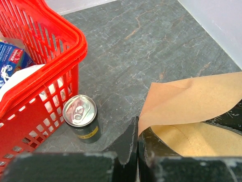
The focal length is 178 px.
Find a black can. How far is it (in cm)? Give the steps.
Location: (82, 118)
Opposite edges: (66, 122), (97, 116)
Size in pixels = √((97 − 66)² + (122 − 116)²) = 32 px
Actual size ≈ 4.9 cm
Distance from the camera = focal length × actual size / size in pixels = 178 × 4.9 / 32 = 27.3 cm
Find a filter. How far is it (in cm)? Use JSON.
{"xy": [194, 101], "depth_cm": 12.1}
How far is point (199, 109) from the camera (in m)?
0.116
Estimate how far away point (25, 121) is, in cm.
25.6
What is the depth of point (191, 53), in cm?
58.7
